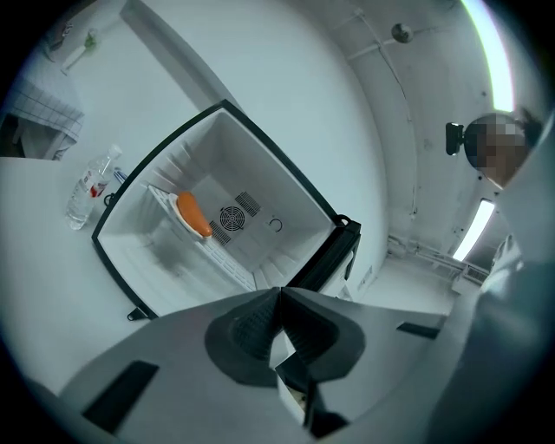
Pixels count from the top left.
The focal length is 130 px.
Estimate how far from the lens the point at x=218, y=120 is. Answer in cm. Approximately 24.0 centimeters
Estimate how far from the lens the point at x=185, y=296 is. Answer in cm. Approximately 28.0 centimeters
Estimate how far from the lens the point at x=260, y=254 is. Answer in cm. Approximately 43.8 centimeters
